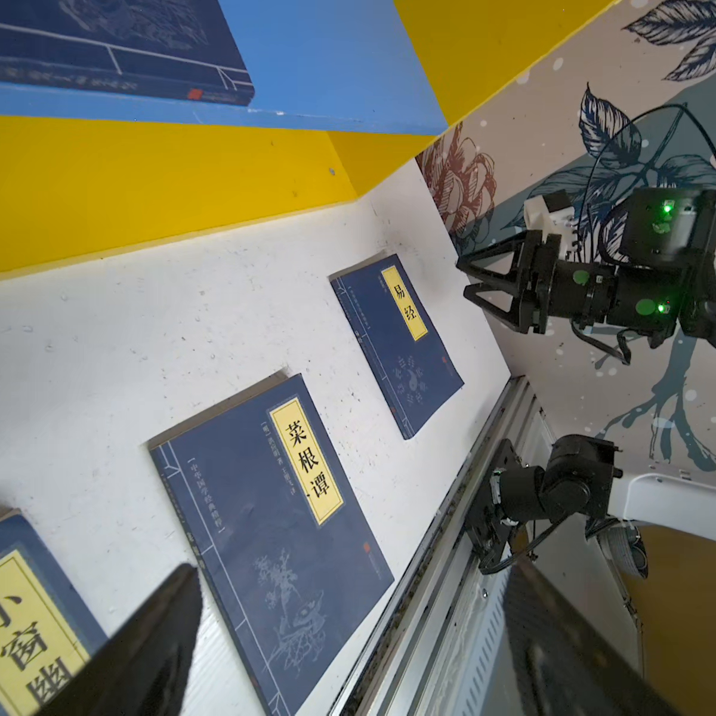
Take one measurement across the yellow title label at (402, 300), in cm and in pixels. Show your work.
True size ≈ 9.2 cm
Endpoints: (387, 268), (421, 337)
Apparent size = sqrt((421 - 387)^2 + (337 - 268)^2) = 77 px
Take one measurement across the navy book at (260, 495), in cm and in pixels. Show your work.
True size ≈ 18.9 cm
Endpoints: (220, 405), (334, 656)
Apparent size = sqrt((334 - 220)^2 + (656 - 405)^2) = 276 px
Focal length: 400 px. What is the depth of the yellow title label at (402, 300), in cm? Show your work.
Depth = focal length * true size / apparent size = 400 * 9.2 / 77 = 47.8 cm
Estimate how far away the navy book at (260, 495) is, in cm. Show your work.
Depth = focal length * true size / apparent size = 400 * 18.9 / 276 = 27.4 cm
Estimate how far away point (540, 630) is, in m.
0.078
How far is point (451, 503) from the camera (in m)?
0.483
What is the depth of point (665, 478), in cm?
42.3
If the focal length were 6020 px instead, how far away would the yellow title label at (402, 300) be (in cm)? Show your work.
Depth = focal length * true size / apparent size = 6020 * 9.2 / 77 = 719.3 cm
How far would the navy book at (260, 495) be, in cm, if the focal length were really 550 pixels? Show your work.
Depth = focal length * true size / apparent size = 550 * 18.9 / 276 = 37.7 cm
